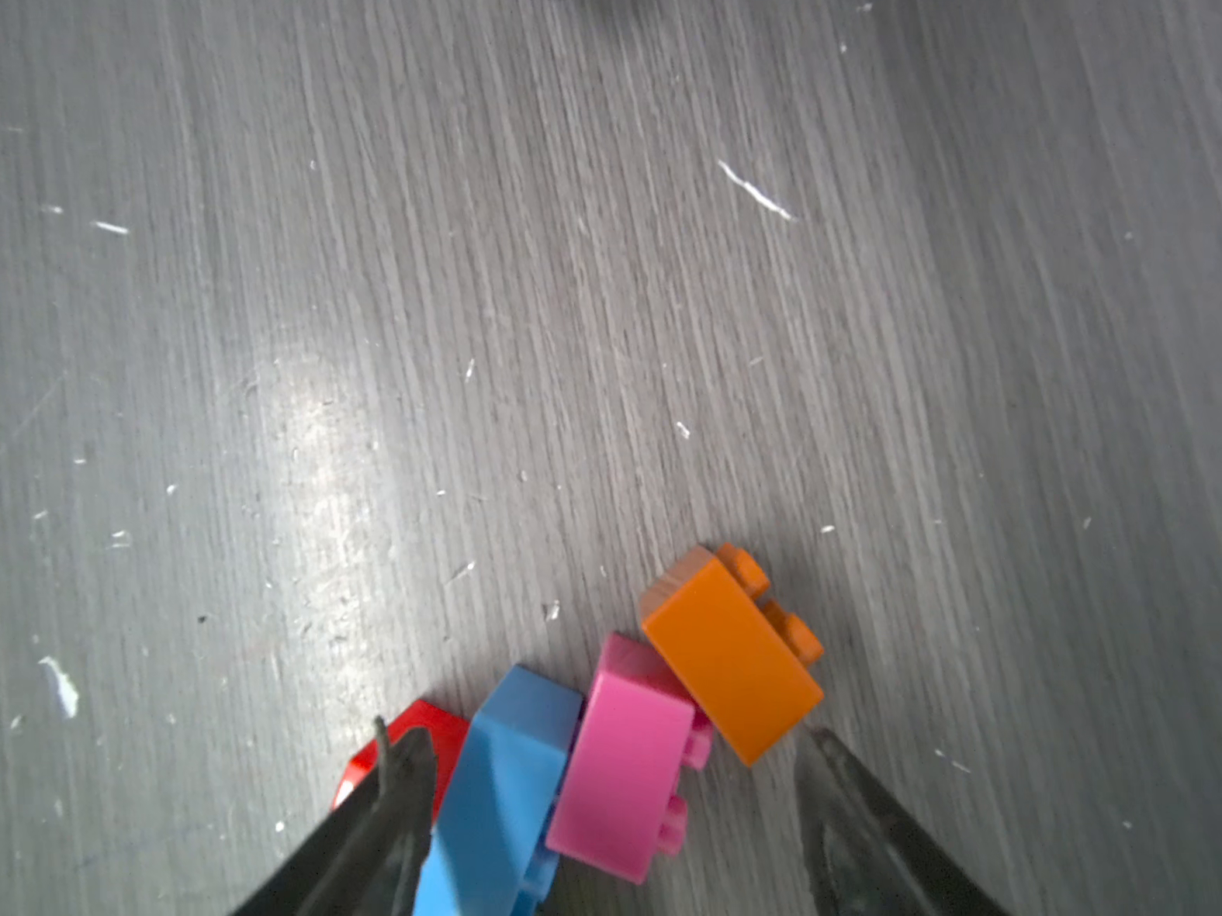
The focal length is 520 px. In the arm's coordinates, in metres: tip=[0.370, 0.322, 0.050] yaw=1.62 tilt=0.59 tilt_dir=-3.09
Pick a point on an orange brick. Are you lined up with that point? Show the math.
Orange brick: at (731, 664)
Where the gripper would land: (640, 744)
Offset right in the picture ≈ 0.018 m
Offset up in the picture ≈ 0.014 m
Picture right, in the arm's axes = (cos(yaw), sin(yaw)) = (cos(1.62), sin(1.62)) = (-0.049, 0.999)
Picture up, in the arm's axes = (-sin(yaw), cos(yaw)) = (-0.999, -0.049)
Move = offset right * picture right + offset up * picture up = 0.018 * (-0.049, 0.999) + 0.014 * (-0.999, -0.049) = (-0.015, 0.017) m
Goal = tip + move = (0.370, 0.322) + (-0.015, 0.017) = (0.355, 0.339) m
Distance to move = sqrt((-0.015)^2 + 0.017^2) = 0.023 m
Lined up (within 0.02 m)? 0.023 >= 0.02, so no
